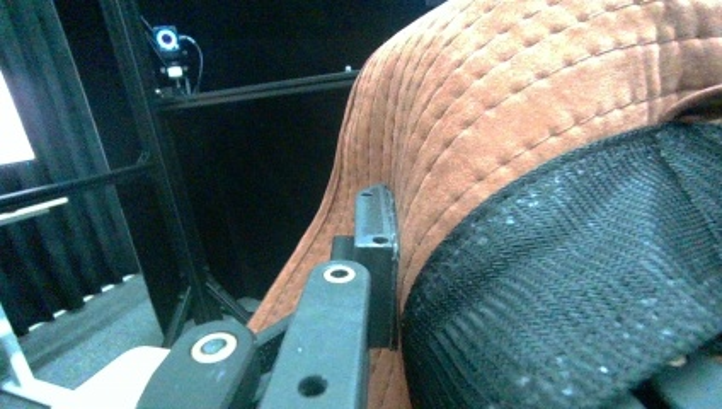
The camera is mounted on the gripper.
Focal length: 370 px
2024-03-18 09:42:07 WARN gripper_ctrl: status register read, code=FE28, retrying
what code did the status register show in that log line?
the status register code was FE28.

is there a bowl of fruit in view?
no, there's no bowl of fruit in view.

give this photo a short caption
gripper up close with quilted fabric

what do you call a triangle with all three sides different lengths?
a scalene triangle

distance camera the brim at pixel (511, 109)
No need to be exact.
about 8 centimeters

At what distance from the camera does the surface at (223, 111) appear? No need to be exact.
about 139 centimeters

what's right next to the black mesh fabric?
the orange-brown stitched fabric is right next to it.

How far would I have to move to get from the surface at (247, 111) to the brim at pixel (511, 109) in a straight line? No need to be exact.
about 140 centimeters

